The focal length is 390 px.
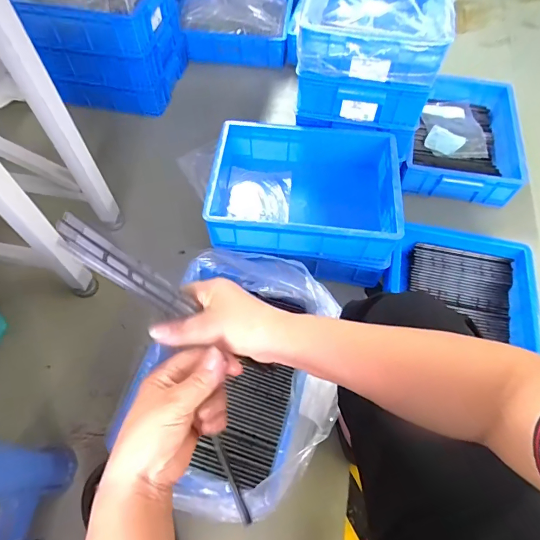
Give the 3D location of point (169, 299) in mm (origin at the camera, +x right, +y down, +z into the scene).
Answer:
(-90, 26, 351)

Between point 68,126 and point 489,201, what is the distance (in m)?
1.111

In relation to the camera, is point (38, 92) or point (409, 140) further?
point (409, 140)

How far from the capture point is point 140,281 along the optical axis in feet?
1.122

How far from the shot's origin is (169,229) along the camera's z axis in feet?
5.792

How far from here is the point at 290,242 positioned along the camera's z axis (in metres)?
0.856

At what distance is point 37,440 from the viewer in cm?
83.3

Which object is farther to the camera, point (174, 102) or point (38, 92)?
point (174, 102)

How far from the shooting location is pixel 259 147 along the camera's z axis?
1008 millimetres

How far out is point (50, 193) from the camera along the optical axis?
0.935 m

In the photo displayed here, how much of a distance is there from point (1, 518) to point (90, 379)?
308mm

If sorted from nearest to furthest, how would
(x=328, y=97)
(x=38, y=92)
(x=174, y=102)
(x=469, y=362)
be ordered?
(x=469, y=362) → (x=38, y=92) → (x=328, y=97) → (x=174, y=102)

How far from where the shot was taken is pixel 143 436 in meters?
0.305

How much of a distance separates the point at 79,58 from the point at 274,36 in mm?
652

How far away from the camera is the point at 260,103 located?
1.507 metres

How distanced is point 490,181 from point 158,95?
40.42 inches

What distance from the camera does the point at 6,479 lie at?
0.624m

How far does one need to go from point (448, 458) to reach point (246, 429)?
0.421 meters

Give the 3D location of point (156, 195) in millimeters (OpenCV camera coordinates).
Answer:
(-491, -322, 1697)

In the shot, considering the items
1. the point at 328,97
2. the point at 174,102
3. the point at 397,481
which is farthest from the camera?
the point at 174,102

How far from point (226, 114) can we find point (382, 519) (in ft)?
4.787

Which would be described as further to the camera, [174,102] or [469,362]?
[174,102]

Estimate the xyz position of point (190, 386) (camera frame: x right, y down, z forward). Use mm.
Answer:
(-65, 95, 320)
